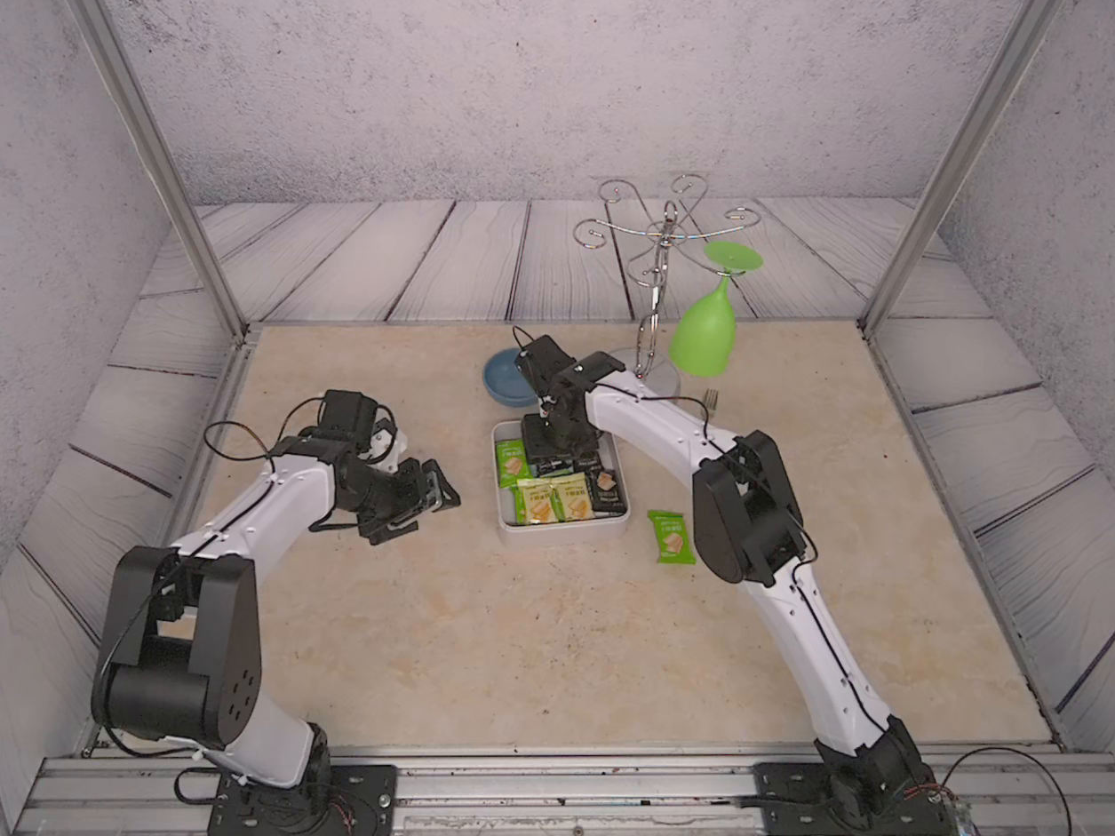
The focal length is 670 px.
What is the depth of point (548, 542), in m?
0.953
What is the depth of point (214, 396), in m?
1.199
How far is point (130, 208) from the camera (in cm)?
95.5
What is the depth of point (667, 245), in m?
0.909
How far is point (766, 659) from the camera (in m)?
0.848
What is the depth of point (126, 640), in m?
0.454
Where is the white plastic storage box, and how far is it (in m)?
(612, 529), 0.955 m
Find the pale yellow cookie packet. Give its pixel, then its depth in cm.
(570, 494), 97.1 cm
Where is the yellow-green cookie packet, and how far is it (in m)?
(540, 506), 0.959 m
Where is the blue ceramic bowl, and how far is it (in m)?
(505, 378), 1.136 m
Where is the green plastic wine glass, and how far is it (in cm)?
(703, 346), 90.5 cm
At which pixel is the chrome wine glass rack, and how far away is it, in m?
(660, 234), 0.905 m
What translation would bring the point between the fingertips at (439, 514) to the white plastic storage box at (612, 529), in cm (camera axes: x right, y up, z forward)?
23.9, -3.4, 6.1
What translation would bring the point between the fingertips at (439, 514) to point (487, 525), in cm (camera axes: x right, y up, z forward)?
6.0, -3.2, 7.9
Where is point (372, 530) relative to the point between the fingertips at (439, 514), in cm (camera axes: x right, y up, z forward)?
-7.1, -0.2, -8.1
